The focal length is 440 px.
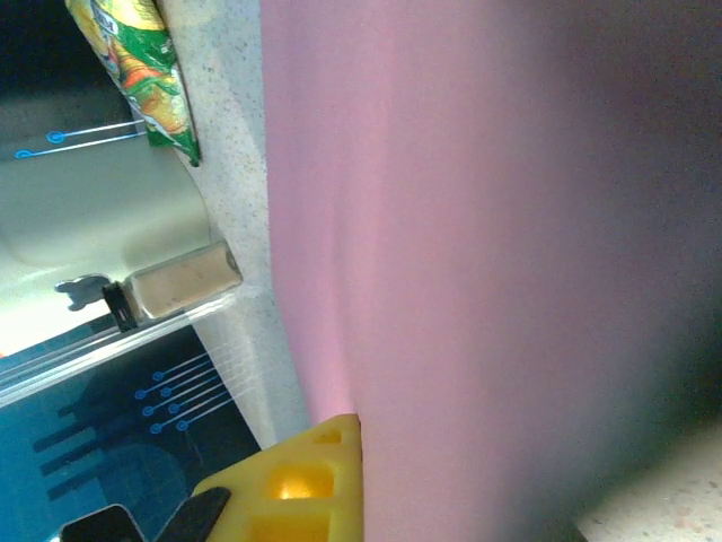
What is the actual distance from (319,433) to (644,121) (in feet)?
0.280

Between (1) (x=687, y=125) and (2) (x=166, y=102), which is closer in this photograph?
(1) (x=687, y=125)

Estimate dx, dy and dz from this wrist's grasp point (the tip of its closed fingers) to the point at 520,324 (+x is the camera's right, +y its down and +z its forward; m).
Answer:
(0.040, -0.022, 0.023)

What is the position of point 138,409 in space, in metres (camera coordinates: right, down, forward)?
(-0.399, 0.238, 0.779)

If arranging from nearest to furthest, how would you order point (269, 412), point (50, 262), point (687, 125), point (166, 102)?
point (687, 125)
point (166, 102)
point (50, 262)
point (269, 412)

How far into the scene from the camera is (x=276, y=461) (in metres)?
0.072

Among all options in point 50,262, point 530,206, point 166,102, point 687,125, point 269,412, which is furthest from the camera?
point 269,412

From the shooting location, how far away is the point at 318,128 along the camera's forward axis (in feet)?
0.583

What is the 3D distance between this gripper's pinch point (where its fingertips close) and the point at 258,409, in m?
0.533

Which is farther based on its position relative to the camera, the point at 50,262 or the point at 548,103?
the point at 50,262

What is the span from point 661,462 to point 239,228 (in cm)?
30.3

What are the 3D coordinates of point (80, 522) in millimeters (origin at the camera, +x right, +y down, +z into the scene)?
(-122, 106, 189)

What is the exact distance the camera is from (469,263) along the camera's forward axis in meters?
0.124

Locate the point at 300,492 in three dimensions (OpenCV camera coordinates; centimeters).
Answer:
(-1.0, 3.6, 7.4)

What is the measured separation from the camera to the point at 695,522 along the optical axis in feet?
0.375

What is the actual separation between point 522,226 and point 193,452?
0.792m

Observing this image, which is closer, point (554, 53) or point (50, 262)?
point (554, 53)

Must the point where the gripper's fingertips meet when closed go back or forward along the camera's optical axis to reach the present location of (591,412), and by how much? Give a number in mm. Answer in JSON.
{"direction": "forward", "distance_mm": 21}

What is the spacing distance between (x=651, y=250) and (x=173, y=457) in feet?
2.683

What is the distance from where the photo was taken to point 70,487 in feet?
2.265

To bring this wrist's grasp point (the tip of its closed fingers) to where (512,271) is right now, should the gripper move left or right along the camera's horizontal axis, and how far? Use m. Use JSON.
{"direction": "right", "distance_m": 0.037}

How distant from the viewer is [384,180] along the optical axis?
0.148 meters

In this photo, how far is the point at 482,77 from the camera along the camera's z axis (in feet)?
0.348

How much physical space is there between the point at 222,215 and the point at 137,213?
77mm

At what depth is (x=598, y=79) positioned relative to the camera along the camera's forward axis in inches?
3.42

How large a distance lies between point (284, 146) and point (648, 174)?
0.542ft

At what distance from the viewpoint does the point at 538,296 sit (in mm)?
111
